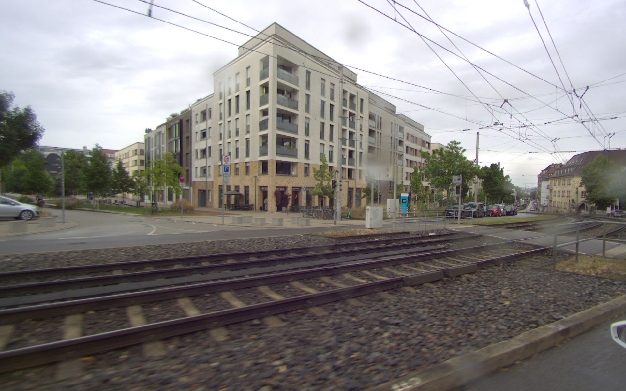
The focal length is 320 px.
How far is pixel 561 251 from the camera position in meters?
9.07

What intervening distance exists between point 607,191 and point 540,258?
97.2 meters

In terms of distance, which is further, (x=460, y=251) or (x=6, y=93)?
(x=6, y=93)

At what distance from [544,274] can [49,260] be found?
10562 millimetres

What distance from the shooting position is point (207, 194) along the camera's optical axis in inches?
2011

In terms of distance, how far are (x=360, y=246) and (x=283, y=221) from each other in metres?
10.4

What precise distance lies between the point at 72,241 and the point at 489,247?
13504 mm

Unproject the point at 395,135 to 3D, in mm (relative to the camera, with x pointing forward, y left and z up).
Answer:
(68120, -17035, 12766)

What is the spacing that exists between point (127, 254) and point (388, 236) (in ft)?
28.8

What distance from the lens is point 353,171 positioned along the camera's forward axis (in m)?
53.0

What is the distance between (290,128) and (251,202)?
33.5 ft

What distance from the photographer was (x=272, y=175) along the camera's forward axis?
36.8 meters

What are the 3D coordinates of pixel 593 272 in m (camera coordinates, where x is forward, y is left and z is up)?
(6.24, -5.40, -1.39)

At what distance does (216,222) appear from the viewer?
19.5 m

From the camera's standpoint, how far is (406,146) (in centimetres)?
7413

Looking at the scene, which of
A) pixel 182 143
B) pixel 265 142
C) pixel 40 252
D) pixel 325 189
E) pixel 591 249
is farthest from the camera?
pixel 182 143

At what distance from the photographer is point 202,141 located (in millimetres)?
51840

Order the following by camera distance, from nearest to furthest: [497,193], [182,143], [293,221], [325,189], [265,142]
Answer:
[293,221] < [325,189] < [265,142] < [182,143] < [497,193]

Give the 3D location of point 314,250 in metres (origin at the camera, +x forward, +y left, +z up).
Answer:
(10.02, 0.04, -1.57)

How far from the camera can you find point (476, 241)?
38.3 ft

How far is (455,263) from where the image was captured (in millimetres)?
7723

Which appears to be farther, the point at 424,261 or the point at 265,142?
the point at 265,142

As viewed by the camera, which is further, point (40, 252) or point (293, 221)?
point (293, 221)
